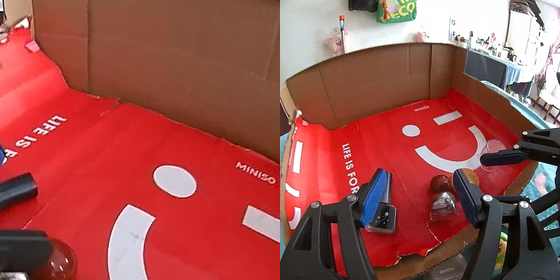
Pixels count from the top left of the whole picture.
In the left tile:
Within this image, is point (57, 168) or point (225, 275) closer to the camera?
point (225, 275)

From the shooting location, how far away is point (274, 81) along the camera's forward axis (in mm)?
233

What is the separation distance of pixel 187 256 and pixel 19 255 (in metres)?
0.104

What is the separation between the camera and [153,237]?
18.0 cm

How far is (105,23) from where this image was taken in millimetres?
279

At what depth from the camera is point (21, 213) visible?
7.06 inches

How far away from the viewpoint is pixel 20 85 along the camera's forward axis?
0.934ft

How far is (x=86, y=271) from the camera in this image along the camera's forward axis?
153mm

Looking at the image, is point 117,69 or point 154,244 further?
point 117,69

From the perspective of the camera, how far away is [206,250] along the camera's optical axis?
17.9 centimetres

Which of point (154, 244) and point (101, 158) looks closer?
point (154, 244)

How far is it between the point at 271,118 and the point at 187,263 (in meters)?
0.143

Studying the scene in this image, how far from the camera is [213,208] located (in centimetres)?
21.1

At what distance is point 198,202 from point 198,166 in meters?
0.039

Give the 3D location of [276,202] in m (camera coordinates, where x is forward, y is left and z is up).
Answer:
(0.225, -0.105, -0.040)

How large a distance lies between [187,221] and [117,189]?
0.050 metres

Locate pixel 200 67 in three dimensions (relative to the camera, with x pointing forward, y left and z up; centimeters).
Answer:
(26.0, -5.1, 6.2)
